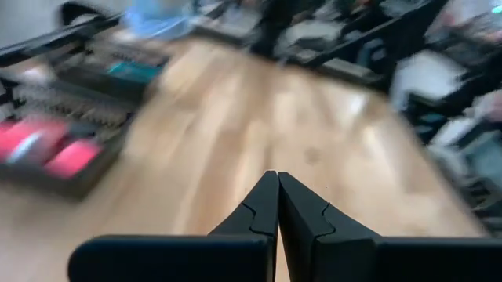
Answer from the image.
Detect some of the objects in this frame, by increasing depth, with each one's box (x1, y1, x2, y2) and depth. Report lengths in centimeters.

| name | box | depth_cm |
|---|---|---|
| pink object | [45, 140, 101, 179] | 23.4 |
| black tray | [0, 76, 140, 198] | 28.5 |
| teal object | [108, 62, 162, 83] | 40.4 |
| black tray | [24, 26, 169, 103] | 43.2 |
| light blue plastic bag | [123, 0, 193, 40] | 60.1 |

